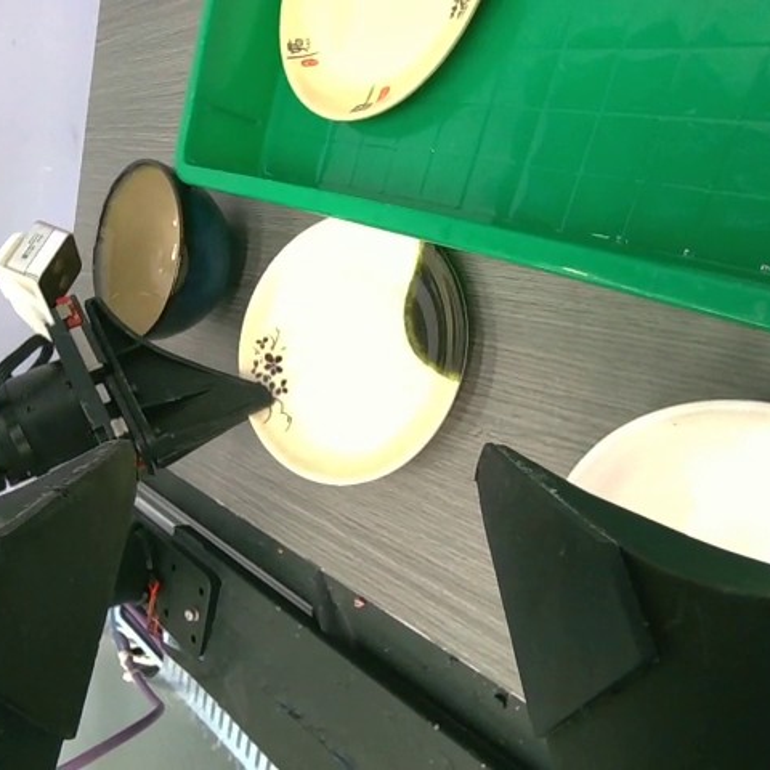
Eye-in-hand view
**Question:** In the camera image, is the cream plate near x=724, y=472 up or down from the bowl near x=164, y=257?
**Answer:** down

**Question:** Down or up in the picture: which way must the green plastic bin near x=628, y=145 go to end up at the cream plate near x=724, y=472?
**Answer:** down

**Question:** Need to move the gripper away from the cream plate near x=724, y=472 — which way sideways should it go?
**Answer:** left

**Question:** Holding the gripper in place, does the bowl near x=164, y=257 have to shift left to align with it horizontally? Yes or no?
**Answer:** no

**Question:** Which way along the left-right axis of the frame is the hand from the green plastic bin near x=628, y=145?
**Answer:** left

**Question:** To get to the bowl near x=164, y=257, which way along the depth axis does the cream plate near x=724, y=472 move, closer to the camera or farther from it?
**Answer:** farther

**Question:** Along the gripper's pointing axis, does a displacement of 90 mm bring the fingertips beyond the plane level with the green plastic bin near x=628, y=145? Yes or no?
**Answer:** no

